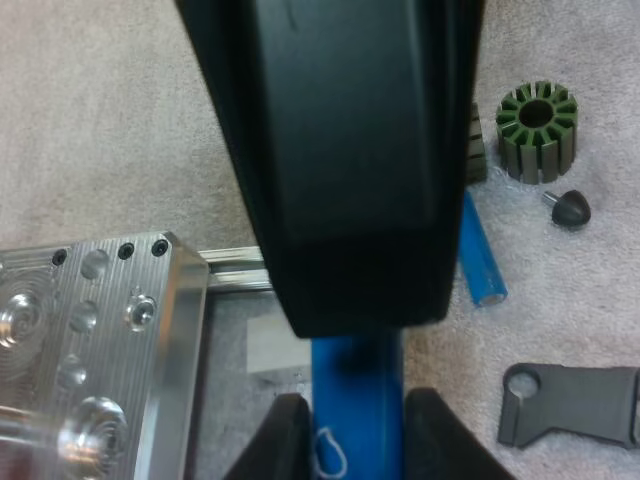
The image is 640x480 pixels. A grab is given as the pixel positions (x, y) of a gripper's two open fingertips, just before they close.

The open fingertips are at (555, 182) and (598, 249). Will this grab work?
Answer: No

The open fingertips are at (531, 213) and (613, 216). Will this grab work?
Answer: Yes

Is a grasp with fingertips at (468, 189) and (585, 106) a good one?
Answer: No

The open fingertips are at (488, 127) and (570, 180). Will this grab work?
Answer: Yes

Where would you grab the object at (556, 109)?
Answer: [[487, 145], [589, 136]]

